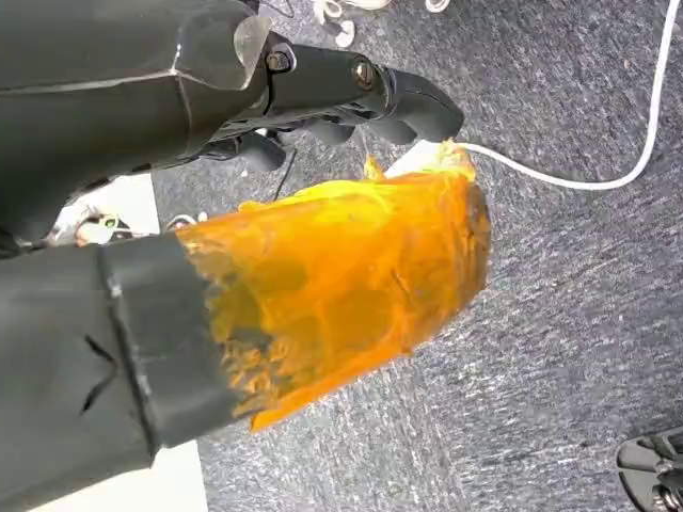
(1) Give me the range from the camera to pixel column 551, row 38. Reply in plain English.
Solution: Around 54.5 cm.
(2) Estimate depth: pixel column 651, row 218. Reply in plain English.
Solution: Somewhere near 46.9 cm.
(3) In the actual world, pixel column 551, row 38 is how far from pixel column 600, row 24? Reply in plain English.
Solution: About 5.4 cm, straight-line.
